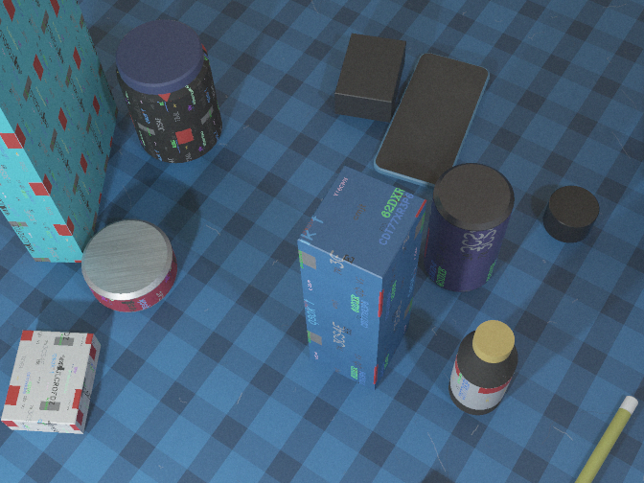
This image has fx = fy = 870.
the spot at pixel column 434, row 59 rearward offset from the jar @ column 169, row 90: 14.5 cm
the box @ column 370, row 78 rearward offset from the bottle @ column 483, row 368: 21.5 cm
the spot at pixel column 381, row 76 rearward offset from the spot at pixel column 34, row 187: 17.5 cm
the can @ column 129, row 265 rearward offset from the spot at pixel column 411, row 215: 19.8 cm
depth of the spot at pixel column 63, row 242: 80.4 cm
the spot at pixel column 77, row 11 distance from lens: 78.7 cm
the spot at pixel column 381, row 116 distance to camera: 90.2 cm
